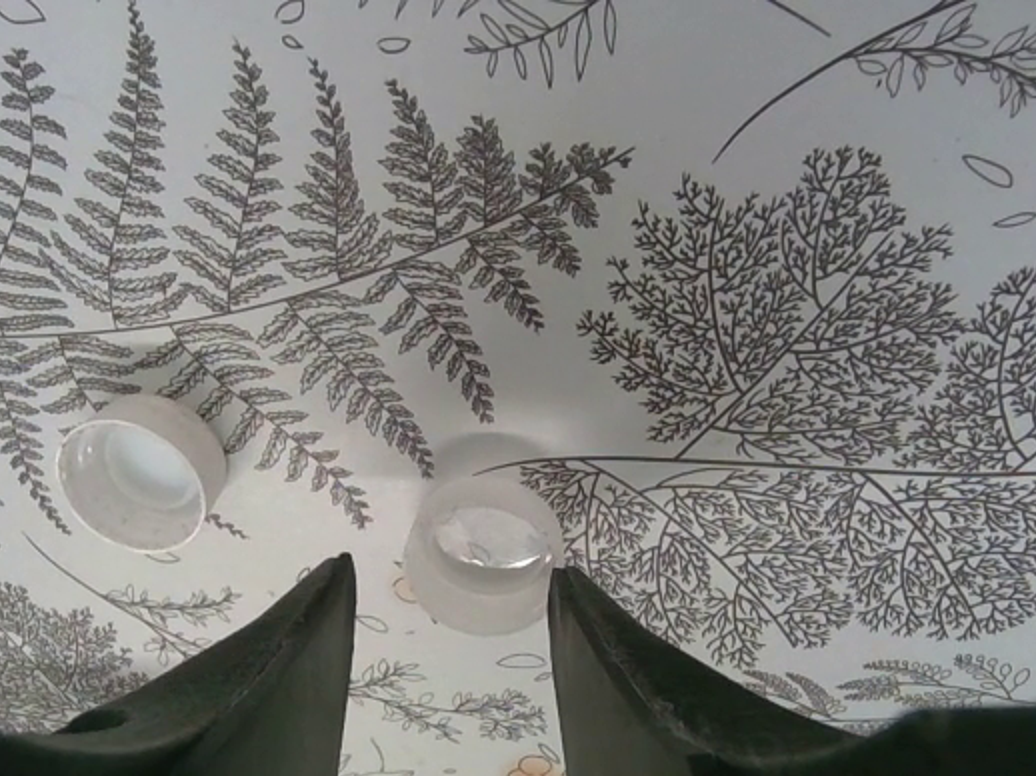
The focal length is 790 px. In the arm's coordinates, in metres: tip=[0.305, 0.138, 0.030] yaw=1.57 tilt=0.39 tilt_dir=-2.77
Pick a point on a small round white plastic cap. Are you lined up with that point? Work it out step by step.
Small round white plastic cap: pixel (481, 559)
Where the gripper would land: (466, 522)
Offset right in the picture ≈ 0.003 m
Offset up in the picture ≈ -0.010 m
Picture right, in the arm's axes = (cos(yaw), sin(yaw)) = (cos(1.57), sin(1.57)) = (0.001, 1.000)
Picture up, in the arm's axes = (-sin(yaw), cos(yaw)) = (-1.000, 0.001)
Move = offset right × picture right + offset up × picture up = 0.003 × (0.001, 1.000) + (-0.010) × (-1.000, 0.001) = (0.010, 0.003) m
Goal = tip + move = (0.305, 0.138) + (0.010, 0.003) = (0.315, 0.141) m
Distance to move = √(0.010² + 0.003²) = 0.010 m
Lined up (within 0.02 m)? 0.010 < 0.02, so yes
